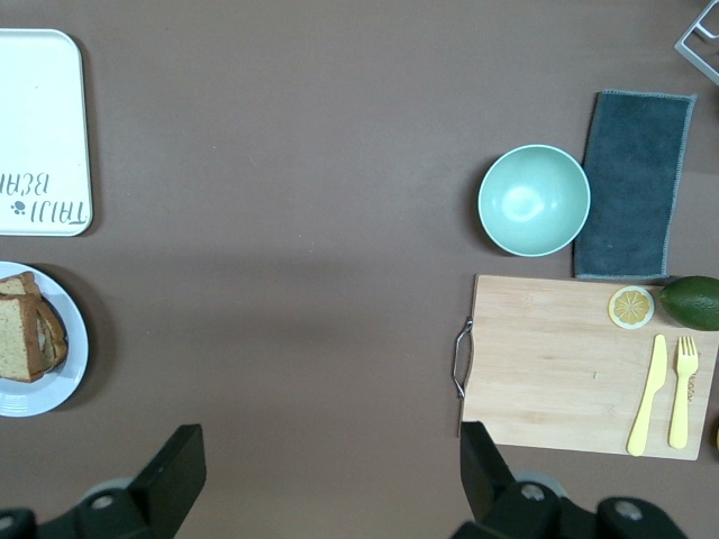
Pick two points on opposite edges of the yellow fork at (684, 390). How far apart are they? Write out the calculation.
Real size ≈ 15.8 cm
Edges: (679, 448), (690, 337)
Apparent size = sqrt((690 - 679)^2 + (448 - 337)^2) = 112 px
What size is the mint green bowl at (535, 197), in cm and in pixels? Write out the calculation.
Real size ≈ 13.4 cm
Edges: (494, 241), (575, 160)
Apparent size = sqrt((575 - 494)^2 + (241 - 160)^2) = 115 px
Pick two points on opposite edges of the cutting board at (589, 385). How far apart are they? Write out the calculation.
Real size ≈ 23.7 cm
Edges: (584, 451), (598, 283)
Apparent size = sqrt((598 - 584)^2 + (451 - 283)^2) = 169 px
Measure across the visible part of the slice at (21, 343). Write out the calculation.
Real size ≈ 10.9 cm
Edges: (21, 295), (21, 381)
Apparent size = 381 - 295 = 86 px
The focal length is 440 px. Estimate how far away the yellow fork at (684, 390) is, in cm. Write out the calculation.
Depth = focal length * real size / apparent size = 440 * 15.8 / 112 = 62.1 cm
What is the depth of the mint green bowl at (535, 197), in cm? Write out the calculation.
Depth = focal length * real size / apparent size = 440 * 13.4 / 115 = 51.3 cm
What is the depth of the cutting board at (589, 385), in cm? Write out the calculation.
Depth = focal length * real size / apparent size = 440 * 23.7 / 169 = 61.7 cm
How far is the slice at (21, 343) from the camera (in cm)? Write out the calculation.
Depth = focal length * real size / apparent size = 440 * 10.9 / 86 = 55.8 cm
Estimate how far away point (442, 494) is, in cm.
62.7
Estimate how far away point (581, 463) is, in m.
0.610
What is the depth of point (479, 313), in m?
0.582
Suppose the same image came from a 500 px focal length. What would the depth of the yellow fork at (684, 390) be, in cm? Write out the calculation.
Depth = focal length * real size / apparent size = 500 * 15.8 / 112 = 70.5 cm
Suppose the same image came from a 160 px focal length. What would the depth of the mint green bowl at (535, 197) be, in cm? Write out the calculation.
Depth = focal length * real size / apparent size = 160 * 13.4 / 115 = 18.6 cm
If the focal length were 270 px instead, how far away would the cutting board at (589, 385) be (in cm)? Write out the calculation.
Depth = focal length * real size / apparent size = 270 * 23.7 / 169 = 37.9 cm
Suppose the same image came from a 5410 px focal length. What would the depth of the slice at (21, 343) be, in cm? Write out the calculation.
Depth = focal length * real size / apparent size = 5410 * 10.9 / 86 = 685.7 cm
